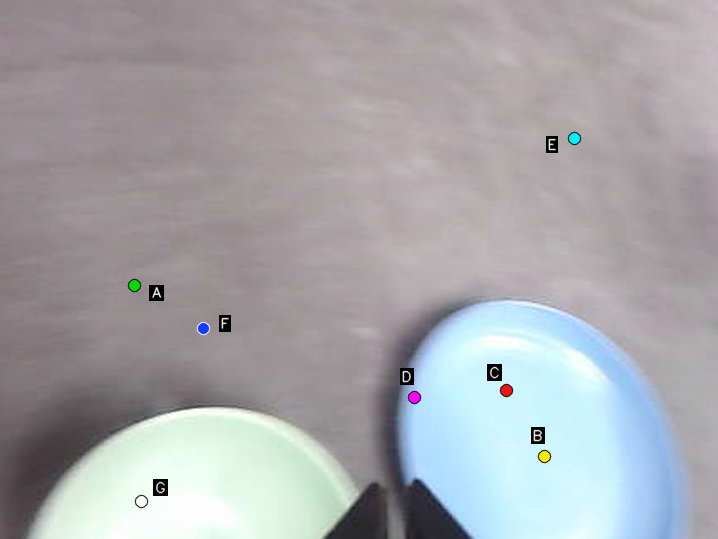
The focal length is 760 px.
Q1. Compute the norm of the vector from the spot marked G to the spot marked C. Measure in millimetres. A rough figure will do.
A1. 228

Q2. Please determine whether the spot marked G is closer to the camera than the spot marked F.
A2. Yep.

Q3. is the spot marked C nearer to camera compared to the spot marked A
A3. Nope.

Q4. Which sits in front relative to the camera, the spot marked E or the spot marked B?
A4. spot marked B

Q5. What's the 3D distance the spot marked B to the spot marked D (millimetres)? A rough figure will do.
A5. 102

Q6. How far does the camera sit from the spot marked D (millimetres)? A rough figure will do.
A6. 417

